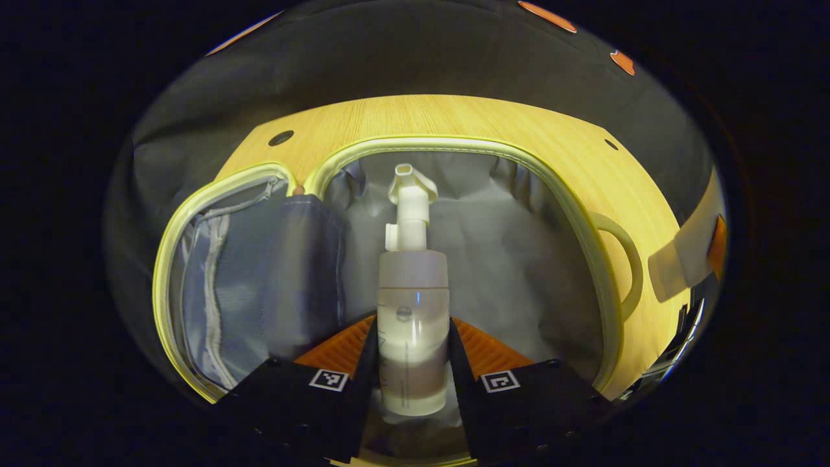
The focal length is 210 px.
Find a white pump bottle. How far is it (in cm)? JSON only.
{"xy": [413, 292], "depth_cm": 11.8}
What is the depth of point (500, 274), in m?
0.193
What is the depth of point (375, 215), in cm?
21.5
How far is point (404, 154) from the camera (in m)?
0.196
